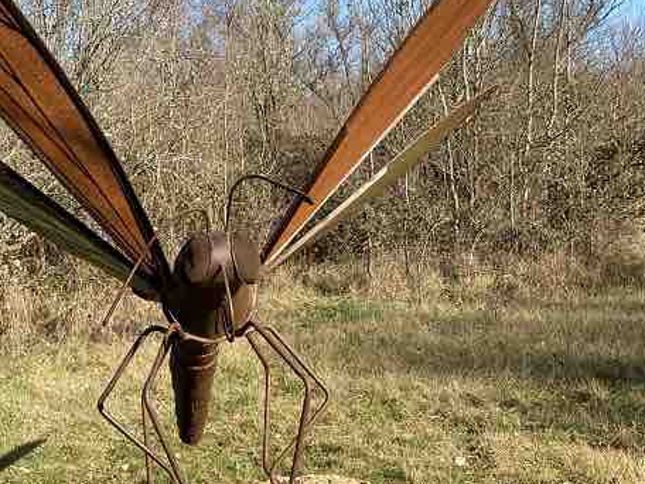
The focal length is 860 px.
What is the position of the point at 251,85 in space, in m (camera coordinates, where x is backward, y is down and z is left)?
(-17.37, -3.16, 1.47)

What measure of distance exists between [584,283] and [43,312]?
22.3 ft

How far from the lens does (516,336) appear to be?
8767 millimetres

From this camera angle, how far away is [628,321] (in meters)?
9.20

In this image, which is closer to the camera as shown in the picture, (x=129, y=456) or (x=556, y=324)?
(x=129, y=456)

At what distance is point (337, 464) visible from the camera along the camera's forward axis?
5.59 meters

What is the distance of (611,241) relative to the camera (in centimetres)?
1305

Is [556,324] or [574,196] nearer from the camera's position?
[556,324]

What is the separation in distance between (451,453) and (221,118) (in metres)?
9.12

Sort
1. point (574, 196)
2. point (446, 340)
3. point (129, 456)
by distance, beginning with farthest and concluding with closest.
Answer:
point (574, 196) > point (446, 340) > point (129, 456)

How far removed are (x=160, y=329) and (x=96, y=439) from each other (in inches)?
153

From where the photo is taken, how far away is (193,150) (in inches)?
484

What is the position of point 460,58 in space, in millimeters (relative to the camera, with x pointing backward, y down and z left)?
(-12930, -2686, -1983)

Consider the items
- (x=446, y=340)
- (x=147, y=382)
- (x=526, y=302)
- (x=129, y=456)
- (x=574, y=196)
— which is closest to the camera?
(x=147, y=382)

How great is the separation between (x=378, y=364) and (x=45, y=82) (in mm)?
5976

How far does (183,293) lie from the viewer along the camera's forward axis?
93.7 inches

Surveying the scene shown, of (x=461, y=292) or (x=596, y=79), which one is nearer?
(x=461, y=292)

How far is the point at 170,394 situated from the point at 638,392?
3.65 meters

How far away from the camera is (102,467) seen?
5.40 meters

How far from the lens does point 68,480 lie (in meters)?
5.16

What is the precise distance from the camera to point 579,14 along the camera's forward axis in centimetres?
1345

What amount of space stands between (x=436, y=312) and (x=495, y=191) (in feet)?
13.3

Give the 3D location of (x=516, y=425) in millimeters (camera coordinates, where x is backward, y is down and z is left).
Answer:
(-6234, 1286, -1343)
